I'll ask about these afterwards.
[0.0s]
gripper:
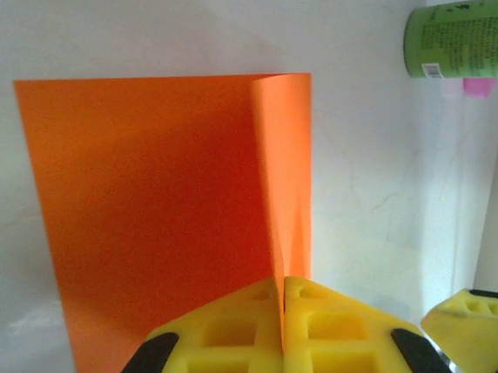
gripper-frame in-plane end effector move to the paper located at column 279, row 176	0.002 m to the left / 0.004 m up
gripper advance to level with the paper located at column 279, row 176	0.063 m
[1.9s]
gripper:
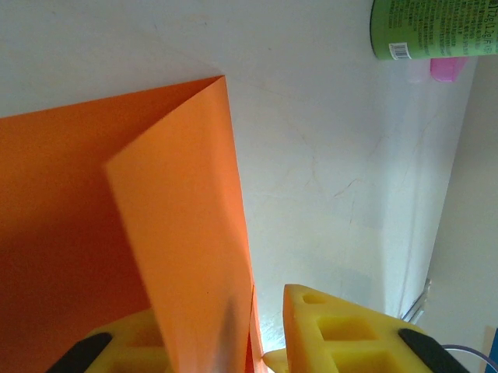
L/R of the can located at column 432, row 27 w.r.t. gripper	right
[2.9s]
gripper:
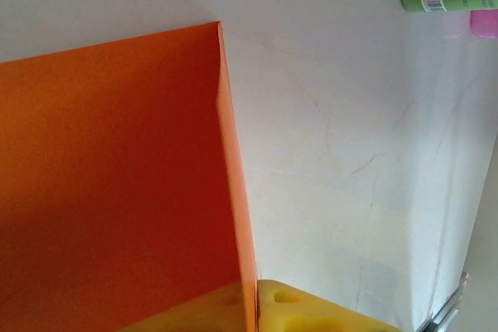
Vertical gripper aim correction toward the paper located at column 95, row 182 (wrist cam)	up
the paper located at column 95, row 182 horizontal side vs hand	left
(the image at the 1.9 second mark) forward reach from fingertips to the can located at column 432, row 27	0.135 m
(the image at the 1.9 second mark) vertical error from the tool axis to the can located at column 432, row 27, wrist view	0.079 m up
